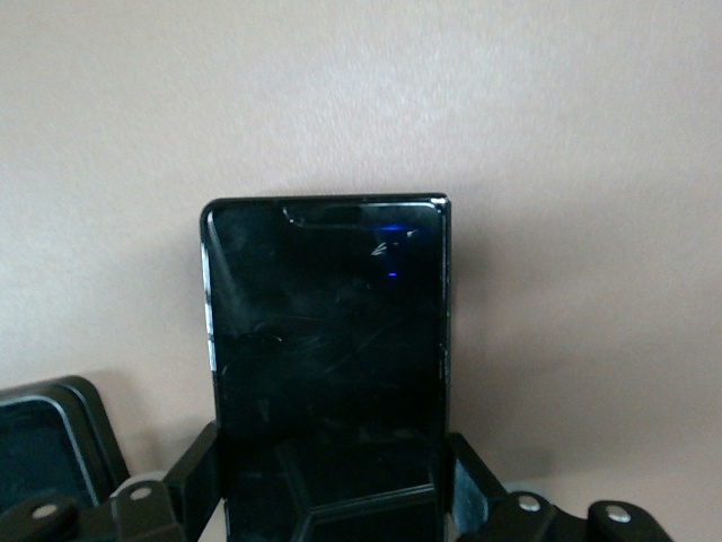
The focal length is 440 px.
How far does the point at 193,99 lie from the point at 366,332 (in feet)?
0.278

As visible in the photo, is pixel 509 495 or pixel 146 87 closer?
pixel 509 495

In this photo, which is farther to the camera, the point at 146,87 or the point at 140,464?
the point at 140,464

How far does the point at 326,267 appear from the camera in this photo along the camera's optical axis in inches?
4.70

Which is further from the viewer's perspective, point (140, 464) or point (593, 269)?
point (140, 464)

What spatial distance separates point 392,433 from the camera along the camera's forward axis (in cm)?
12.8

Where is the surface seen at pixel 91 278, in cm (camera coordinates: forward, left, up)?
(14.2, 8.9, -0.1)

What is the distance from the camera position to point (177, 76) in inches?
5.00

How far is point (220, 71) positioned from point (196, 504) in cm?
12.5

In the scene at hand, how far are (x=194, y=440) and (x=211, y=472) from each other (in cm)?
1.2

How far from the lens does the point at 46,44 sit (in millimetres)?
128

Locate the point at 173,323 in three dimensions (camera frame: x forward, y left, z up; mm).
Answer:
(143, 63, -16)

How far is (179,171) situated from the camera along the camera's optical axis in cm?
13.3

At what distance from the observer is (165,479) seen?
118 mm

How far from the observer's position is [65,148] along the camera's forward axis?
0.134 metres

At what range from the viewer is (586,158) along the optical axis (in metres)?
0.123

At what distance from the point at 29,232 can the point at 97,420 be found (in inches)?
2.58

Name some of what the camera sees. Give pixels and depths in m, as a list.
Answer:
- small squarish black phone (327,339): 0.123 m
- brown table (564,169): 0.125 m
